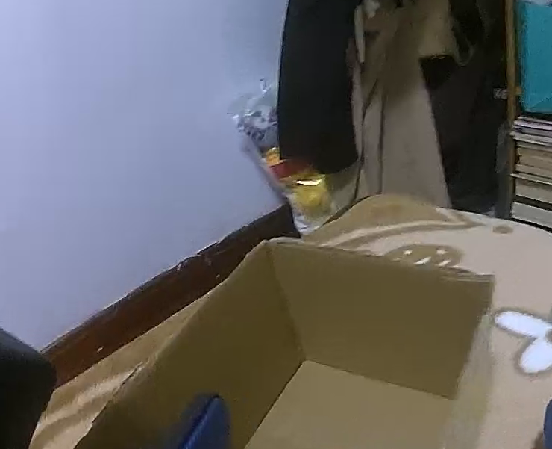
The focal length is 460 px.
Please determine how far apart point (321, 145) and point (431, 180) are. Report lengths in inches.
Around 10.9 inches.

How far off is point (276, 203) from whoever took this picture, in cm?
Around 135.8 centimeters.

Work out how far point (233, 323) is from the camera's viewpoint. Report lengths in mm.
Around 262 millimeters.

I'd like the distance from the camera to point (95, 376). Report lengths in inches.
Around 15.9 inches.

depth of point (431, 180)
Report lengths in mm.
Around 1049 millimeters.

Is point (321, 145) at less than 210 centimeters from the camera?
Yes.

